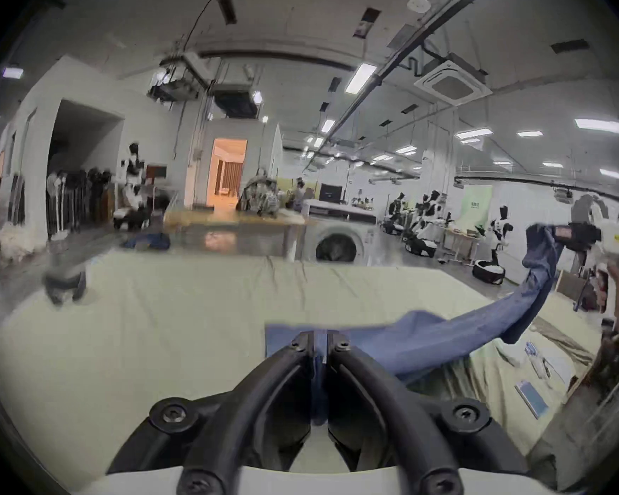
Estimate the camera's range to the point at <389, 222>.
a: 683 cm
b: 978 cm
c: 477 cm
a
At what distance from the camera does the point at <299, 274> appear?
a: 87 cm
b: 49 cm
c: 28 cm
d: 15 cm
a
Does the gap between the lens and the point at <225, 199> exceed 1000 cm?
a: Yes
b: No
b
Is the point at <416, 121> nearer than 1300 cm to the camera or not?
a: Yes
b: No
a
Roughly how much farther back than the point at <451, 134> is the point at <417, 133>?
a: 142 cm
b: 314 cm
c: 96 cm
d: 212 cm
c
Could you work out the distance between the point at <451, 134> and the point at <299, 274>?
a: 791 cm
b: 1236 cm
a
